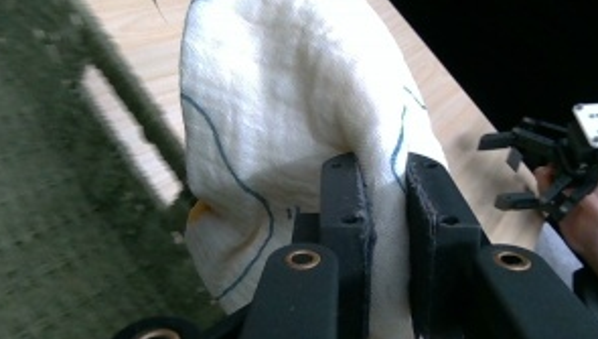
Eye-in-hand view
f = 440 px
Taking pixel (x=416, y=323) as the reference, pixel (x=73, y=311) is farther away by 16.8 centimeters.
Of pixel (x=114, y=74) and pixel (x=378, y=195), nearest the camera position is pixel (x=378, y=195).
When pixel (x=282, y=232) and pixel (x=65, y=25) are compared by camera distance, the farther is pixel (x=65, y=25).
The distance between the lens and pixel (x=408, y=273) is 8.6 centimeters.
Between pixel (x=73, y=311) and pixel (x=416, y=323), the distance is 22.6 centimeters.
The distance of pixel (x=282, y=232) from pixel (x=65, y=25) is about 16.2 centimeters.
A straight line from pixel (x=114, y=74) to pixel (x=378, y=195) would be 15.9 centimeters long.
